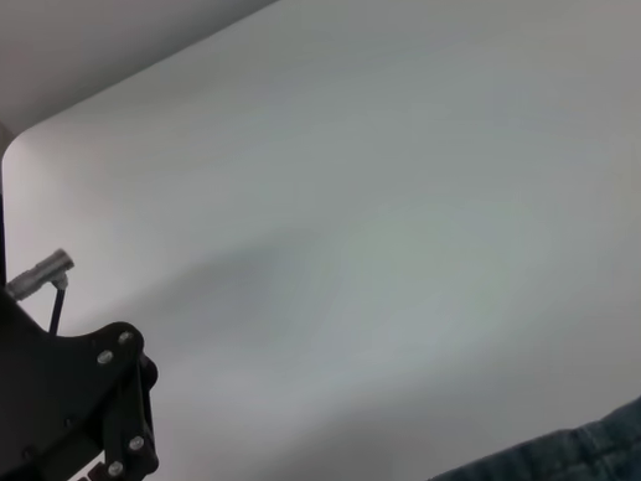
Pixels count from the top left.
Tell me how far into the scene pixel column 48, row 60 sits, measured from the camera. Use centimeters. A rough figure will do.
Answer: Approximately 64 centimeters.
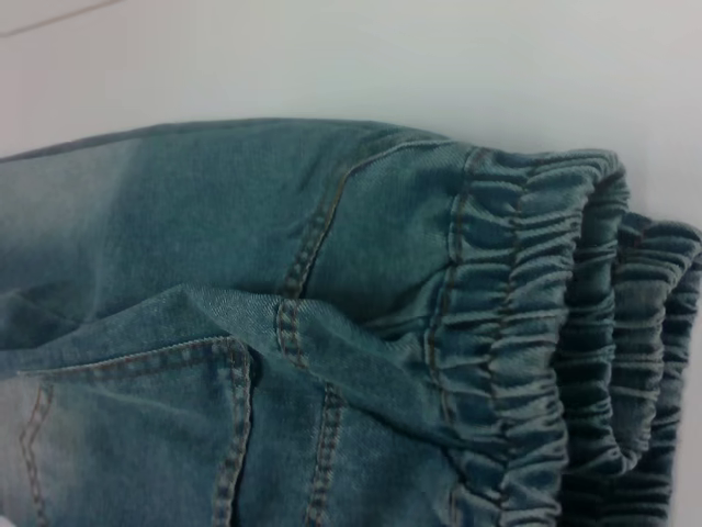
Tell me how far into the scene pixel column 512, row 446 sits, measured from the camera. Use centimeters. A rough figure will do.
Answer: Approximately 19 centimeters.
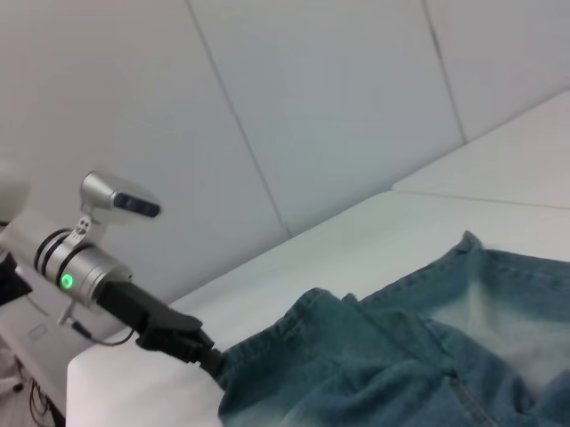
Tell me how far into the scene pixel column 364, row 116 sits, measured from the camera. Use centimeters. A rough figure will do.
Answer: Approximately 95 centimeters.
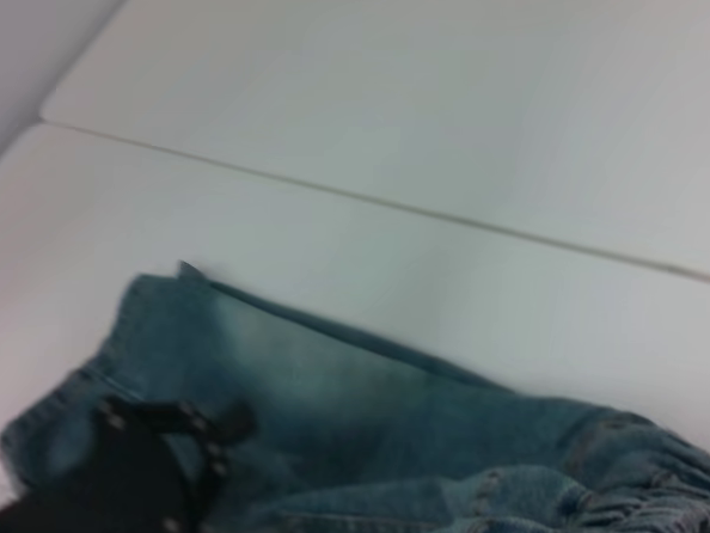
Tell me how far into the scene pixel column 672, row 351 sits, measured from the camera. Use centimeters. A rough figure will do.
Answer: Approximately 40 centimeters.
